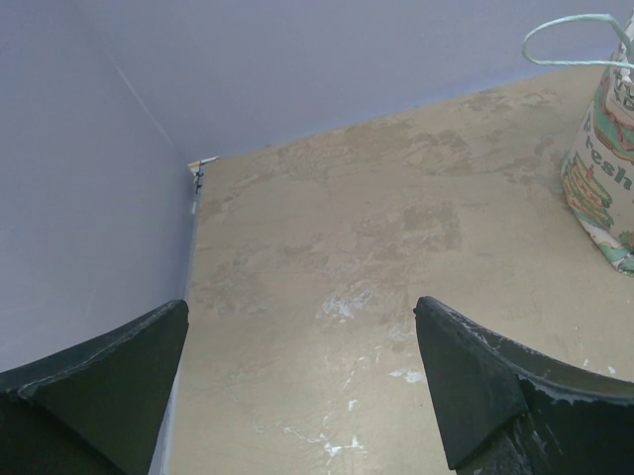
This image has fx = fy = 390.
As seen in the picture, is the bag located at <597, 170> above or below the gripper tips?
Above.
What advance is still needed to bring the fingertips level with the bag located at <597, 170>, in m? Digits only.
0.220
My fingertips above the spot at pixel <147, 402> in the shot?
Yes.
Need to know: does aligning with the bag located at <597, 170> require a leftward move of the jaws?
No.
